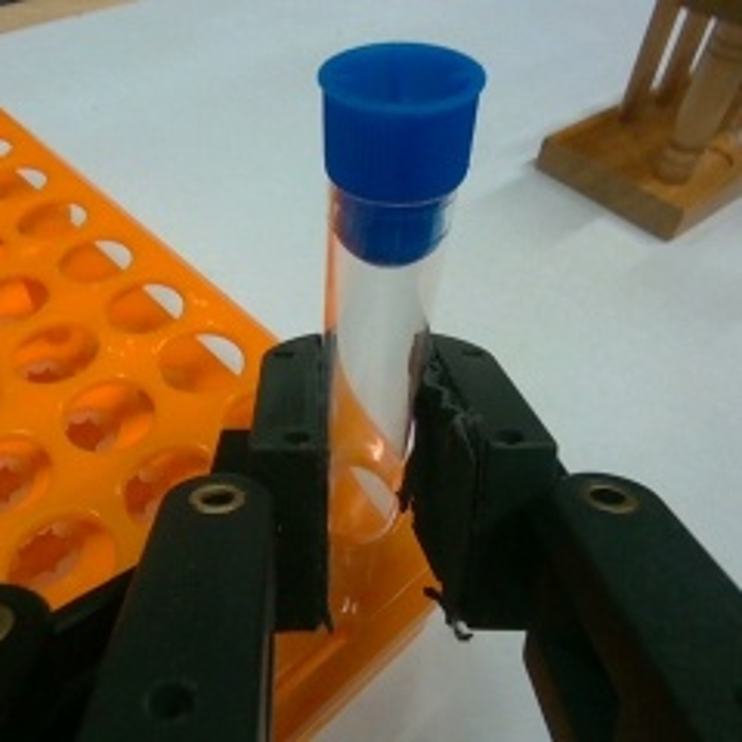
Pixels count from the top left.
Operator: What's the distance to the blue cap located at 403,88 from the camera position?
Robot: Estimated at 6.1 cm.
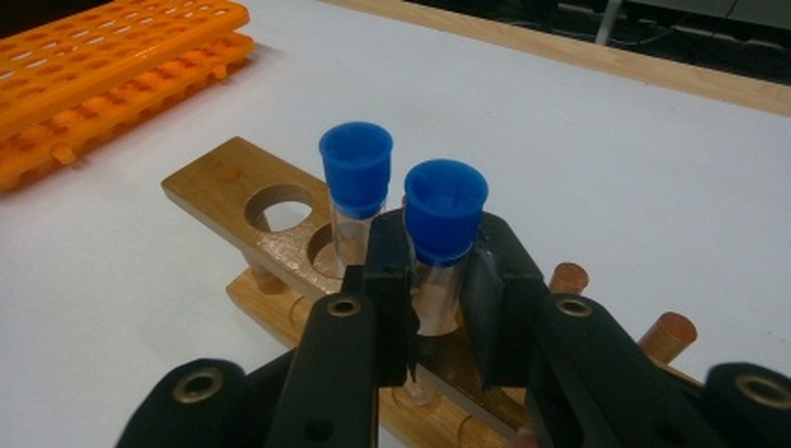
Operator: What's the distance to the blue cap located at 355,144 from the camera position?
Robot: Estimated at 7.9 cm.
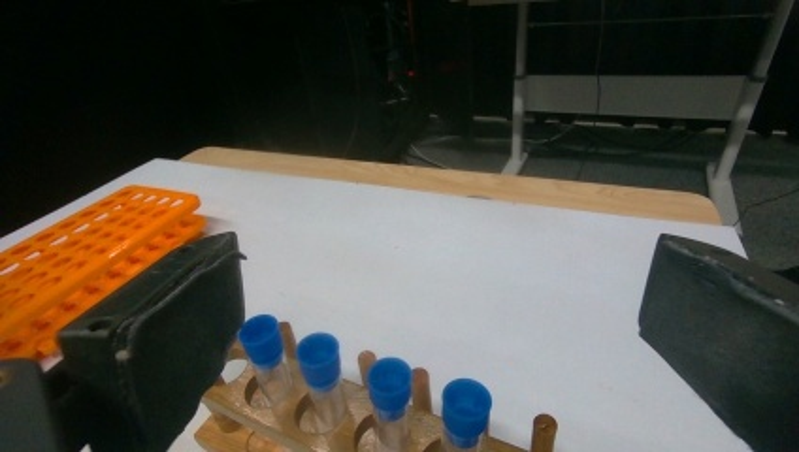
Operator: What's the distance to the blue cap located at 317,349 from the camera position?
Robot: Estimated at 15.8 cm.
